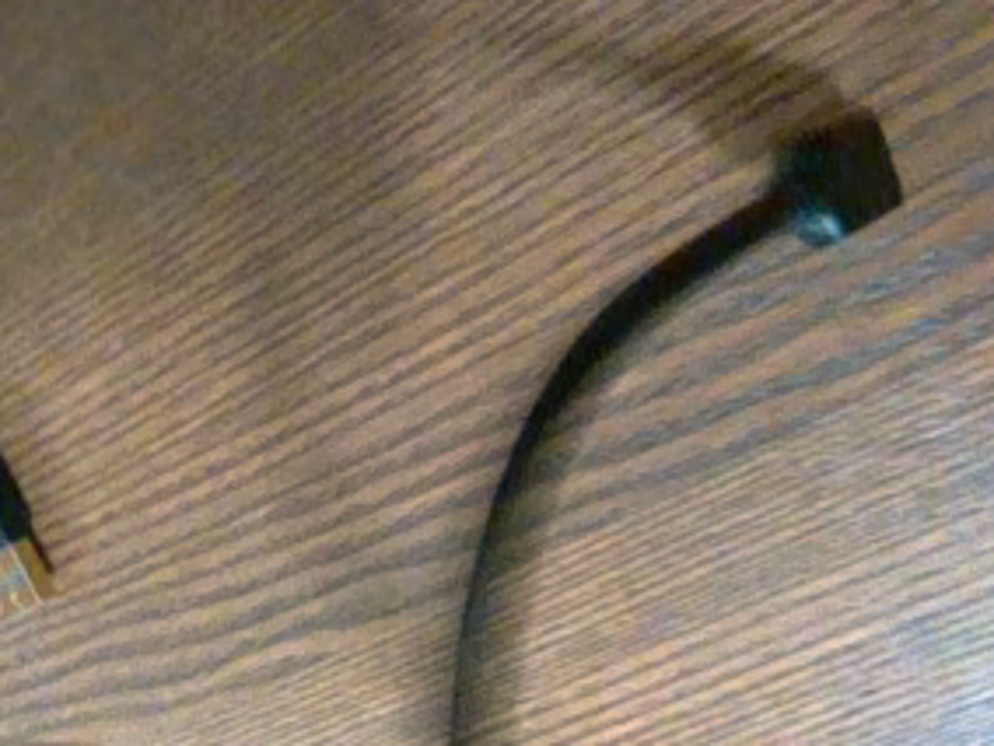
(1) Tell me the distance from the viewpoint to the small plug at (838, 166). Roughly is fine.
Solution: 0.16 m
